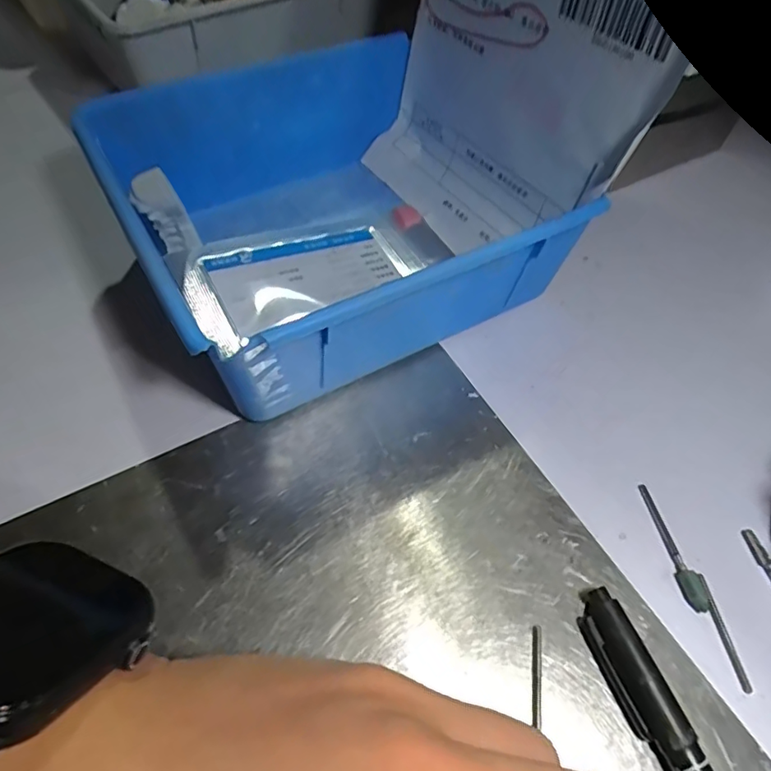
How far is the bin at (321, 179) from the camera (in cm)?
24.2
